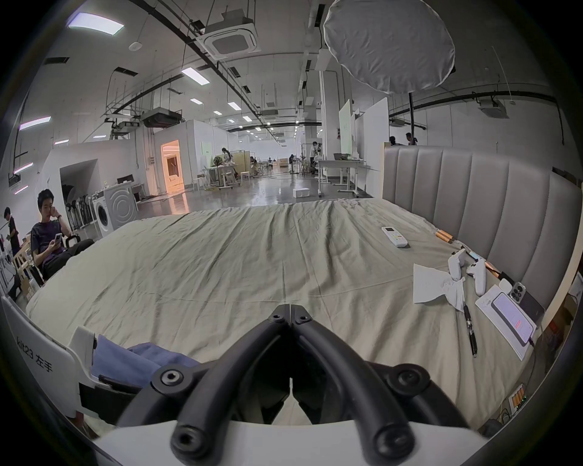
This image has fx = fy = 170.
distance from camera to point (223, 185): 549.0 centimeters
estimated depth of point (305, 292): 34.7 centimeters
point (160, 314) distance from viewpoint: 26.8 centimeters
